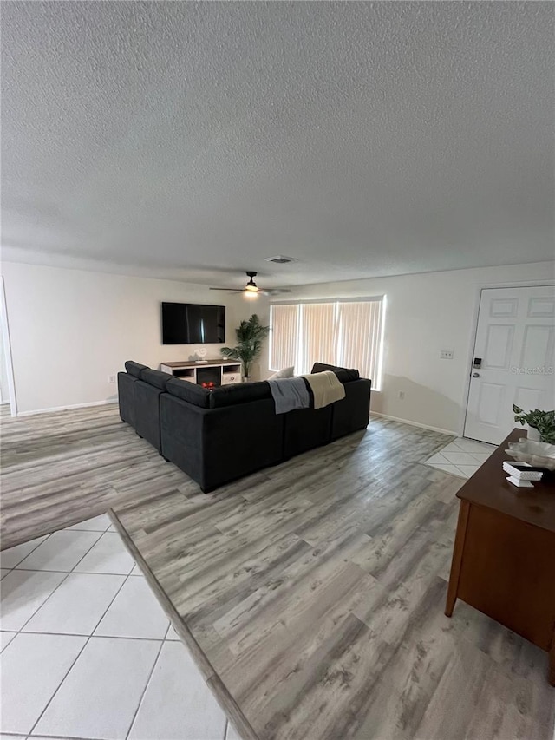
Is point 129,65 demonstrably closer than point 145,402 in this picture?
Yes

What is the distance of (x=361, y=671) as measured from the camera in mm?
1301

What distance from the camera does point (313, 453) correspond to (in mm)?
3490

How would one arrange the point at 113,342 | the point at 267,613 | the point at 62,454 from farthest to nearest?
the point at 113,342, the point at 62,454, the point at 267,613

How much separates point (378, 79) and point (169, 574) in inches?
98.0

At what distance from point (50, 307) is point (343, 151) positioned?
491 cm

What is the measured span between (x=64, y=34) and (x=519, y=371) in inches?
177

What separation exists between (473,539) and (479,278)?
342cm

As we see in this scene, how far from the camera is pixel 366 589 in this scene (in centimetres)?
171

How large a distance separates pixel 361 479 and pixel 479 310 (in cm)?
268

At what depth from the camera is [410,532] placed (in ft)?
7.18

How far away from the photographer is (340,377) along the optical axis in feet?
12.9

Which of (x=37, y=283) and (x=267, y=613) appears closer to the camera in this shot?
(x=267, y=613)

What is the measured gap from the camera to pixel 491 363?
3777 millimetres

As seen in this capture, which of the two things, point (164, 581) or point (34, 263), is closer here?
point (164, 581)

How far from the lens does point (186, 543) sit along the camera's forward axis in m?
2.02

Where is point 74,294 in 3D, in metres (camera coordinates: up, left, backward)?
(1.18, 3.19, -4.72)

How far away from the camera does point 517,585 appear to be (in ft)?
4.45

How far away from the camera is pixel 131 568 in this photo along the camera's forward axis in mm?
1814

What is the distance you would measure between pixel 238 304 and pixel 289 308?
3.95ft

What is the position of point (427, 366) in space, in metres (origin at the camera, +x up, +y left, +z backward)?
(0.05, -2.17, -4.36)

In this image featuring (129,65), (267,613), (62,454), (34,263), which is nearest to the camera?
(129,65)

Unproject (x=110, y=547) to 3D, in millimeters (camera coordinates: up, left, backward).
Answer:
(-1166, 1095, -1974)
